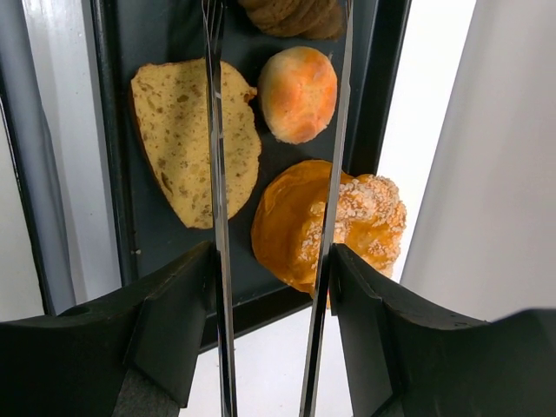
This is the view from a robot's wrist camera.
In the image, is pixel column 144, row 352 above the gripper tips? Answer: Nope
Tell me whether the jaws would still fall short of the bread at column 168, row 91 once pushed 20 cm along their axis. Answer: Nope
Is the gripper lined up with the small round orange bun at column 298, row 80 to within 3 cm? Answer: Yep
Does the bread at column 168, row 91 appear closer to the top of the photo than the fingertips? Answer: Yep
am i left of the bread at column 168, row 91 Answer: Nope
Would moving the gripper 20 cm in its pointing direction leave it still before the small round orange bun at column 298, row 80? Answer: Nope
